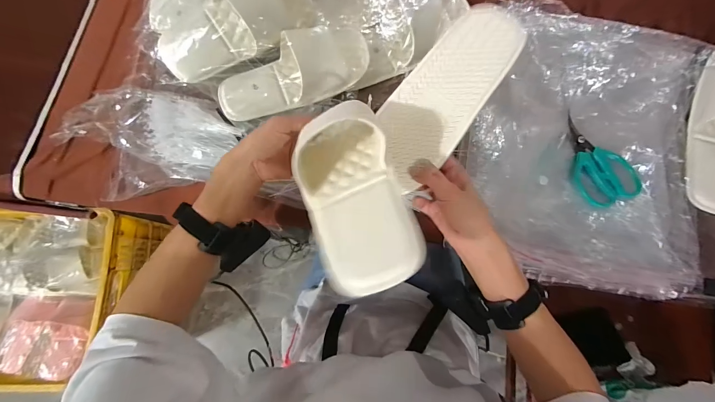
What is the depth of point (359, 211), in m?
0.27
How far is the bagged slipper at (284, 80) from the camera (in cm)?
44.8
